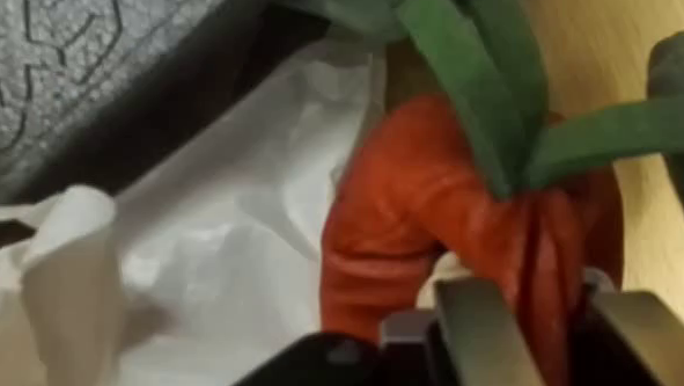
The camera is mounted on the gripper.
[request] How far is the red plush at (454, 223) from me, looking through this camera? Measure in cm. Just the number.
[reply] 14.3
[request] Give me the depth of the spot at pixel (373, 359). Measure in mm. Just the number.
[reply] 119
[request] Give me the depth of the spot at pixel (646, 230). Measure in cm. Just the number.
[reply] 25.6
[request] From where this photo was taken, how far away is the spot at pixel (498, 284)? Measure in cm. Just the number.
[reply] 13.6
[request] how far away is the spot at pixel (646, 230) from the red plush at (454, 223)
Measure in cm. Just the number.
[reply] 13.5
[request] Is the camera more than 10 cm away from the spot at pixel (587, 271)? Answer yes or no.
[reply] Yes
